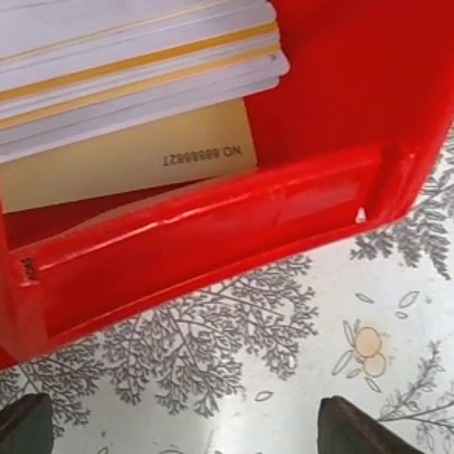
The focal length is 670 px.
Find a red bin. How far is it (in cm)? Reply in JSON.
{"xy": [391, 8], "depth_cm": 15.2}
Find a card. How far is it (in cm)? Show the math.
Pixel: (194, 146)
Opposite edges: (118, 132), (131, 190)
Apparent span = sqrt((131 - 118)^2 + (190 - 132)^2) = 59 px
Physical span ≈ 1.5 cm
Distance from the camera = focal length * physical span / apparent span = 670 * 1.5 / 59 = 17.0 cm
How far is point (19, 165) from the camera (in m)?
0.161
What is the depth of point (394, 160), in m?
0.161
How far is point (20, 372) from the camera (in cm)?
16.9
